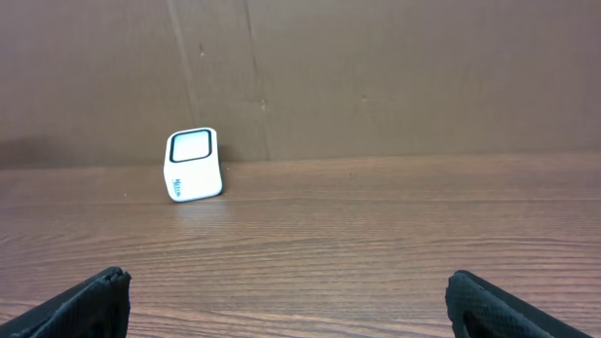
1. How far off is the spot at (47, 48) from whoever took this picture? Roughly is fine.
About 63 cm
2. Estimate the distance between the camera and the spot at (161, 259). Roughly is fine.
About 40 cm
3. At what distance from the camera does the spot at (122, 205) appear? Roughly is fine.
About 54 cm
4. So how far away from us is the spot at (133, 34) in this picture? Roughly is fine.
About 59 cm
